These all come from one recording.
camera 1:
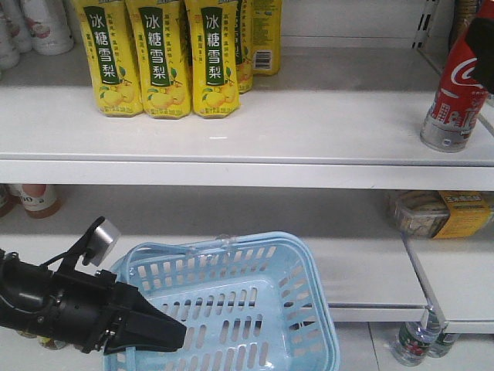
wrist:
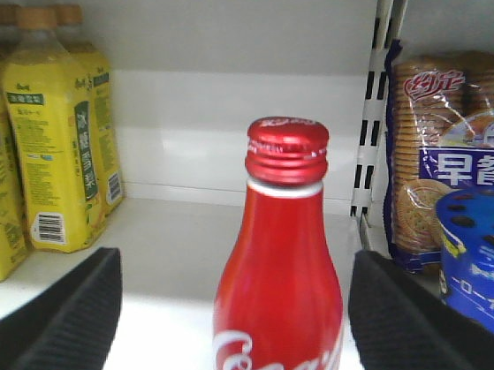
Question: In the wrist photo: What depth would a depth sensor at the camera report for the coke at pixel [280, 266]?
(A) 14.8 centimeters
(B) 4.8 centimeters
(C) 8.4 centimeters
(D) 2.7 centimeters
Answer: A

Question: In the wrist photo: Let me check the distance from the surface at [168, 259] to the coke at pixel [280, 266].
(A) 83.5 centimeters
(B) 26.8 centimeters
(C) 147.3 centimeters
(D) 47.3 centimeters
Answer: B

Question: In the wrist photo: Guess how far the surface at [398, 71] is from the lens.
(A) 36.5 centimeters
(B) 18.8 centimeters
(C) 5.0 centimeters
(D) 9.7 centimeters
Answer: A

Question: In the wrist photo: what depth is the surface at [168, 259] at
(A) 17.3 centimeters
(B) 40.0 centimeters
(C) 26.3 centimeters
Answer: B

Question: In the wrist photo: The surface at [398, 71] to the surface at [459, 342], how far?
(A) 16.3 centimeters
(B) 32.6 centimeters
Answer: B

